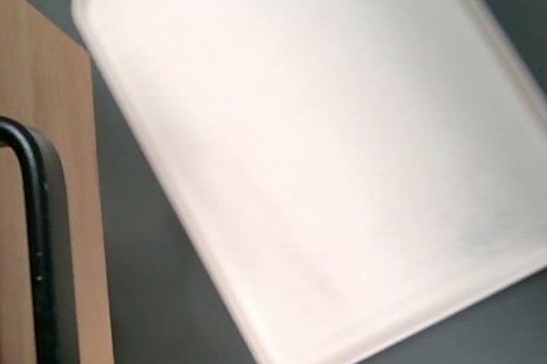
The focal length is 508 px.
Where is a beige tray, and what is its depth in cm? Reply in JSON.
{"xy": [331, 139], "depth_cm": 38.4}
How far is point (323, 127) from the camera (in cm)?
38.5
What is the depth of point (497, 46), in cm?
36.1
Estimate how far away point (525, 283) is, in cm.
35.8
